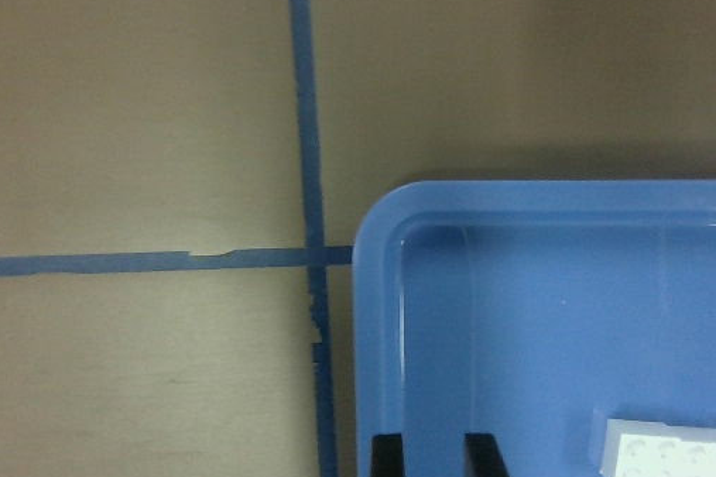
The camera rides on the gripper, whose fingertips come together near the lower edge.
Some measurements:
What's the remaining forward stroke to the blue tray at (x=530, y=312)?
18.6 centimetres
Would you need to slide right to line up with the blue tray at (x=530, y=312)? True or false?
true
